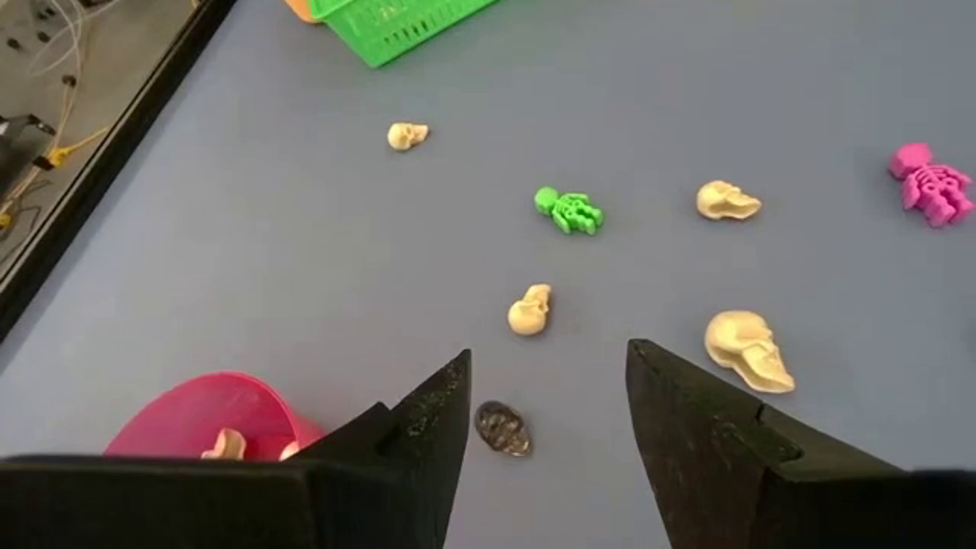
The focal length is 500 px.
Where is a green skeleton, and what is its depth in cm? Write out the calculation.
Pixel: (577, 215)
Opposite edges: (535, 206), (602, 219)
Span in pixels = sqrt((602 - 535)^2 + (219 - 206)^2) = 68 px
True span: about 3.4 cm
Distance = focal length * true span / span in pixels = 500 * 3.4 / 68 = 25.0 cm
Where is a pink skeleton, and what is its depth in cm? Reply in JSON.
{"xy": [934, 182], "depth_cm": 18.4}
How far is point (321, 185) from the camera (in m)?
0.32
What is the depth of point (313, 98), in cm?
37.0
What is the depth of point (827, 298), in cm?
18.7
